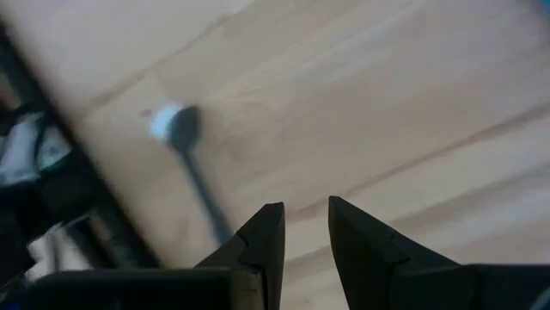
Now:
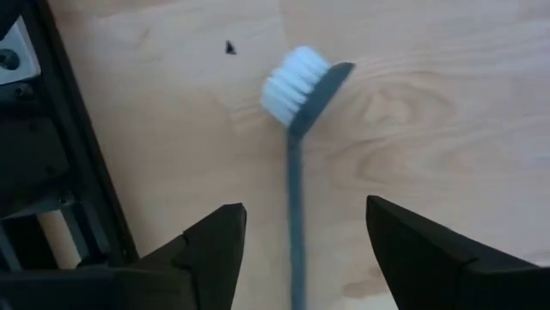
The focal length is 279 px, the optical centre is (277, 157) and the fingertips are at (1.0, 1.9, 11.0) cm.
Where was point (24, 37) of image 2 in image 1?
[57, 138]
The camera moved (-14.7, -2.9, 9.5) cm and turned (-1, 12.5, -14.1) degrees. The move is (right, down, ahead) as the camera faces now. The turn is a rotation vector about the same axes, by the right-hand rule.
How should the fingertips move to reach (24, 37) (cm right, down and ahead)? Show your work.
Same point in image 1: (57, 138)
Lens distortion: small
Corrected for the turn = (57, 138) rotated by (1, -12.5, 14.1) degrees = (-49, 54)
Parallax in x = -49 - 24 = -73 px
Pixels from centre = -49 - 277 = -326 px
Depth = (focal length * move right - pixels from centre * move ahead) / parallax = (279 * (-14.7) - (-326) * 9.5) / (-73) = (-4101.3 - (-3097)) / (-73) = -1004.3 / (-73) = 13.8 cm
Right of the camera ≈ -12.7 cm
Down from the camera ≈ -6.0 cm
Offset = (right, down, depth) - fingertips = (-12.7, -6.0, 13.8) - (1.0, 1.9, 11.0) = (-13.7, -7.9, 2.8) cm
Would the fingertips close on that exact spot? no
